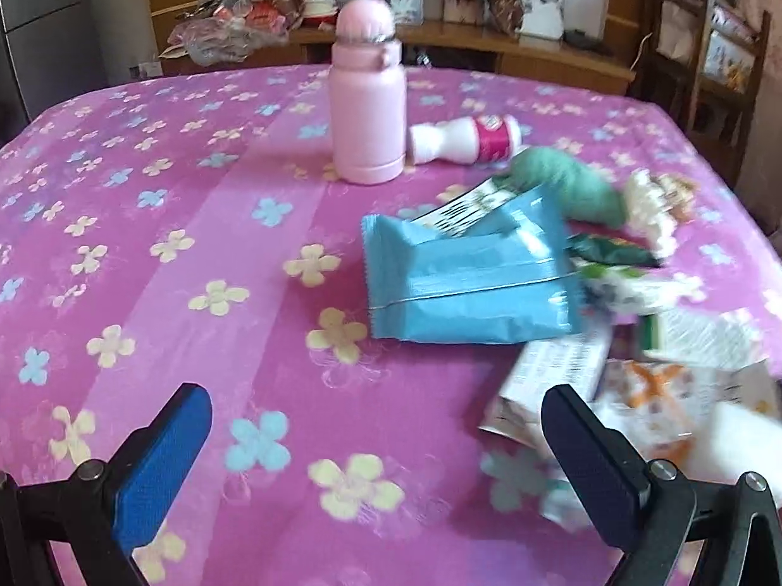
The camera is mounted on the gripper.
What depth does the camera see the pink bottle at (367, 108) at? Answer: 0.299m
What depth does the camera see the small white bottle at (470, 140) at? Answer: 0.351m
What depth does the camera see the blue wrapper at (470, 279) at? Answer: 0.204m
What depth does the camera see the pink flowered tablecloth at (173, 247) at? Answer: 0.297m
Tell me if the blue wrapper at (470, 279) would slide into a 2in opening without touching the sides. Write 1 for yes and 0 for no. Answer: 0
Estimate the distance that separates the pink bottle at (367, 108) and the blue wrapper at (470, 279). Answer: 0.178m
